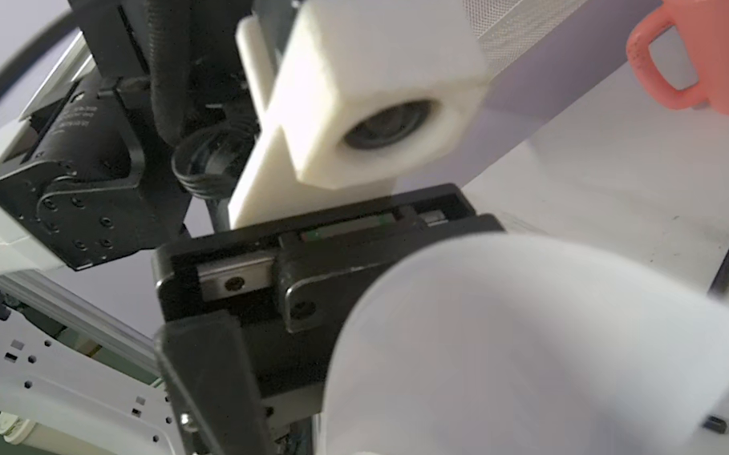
range the spot at (140, 236) to the spot at (562, 136) (millimeters):
492
range the spot at (705, 167) to the spot at (177, 262) (millimeters):
465
range the spot at (365, 118) to the spot at (35, 376) (millimeters):
400
farther from lens, the spot at (101, 259) or the spot at (562, 136):
spot at (562, 136)
farthest of the spot at (140, 236) and the spot at (35, 376):
spot at (35, 376)
the spot at (365, 118) distance from viewpoint (millimeters):
108
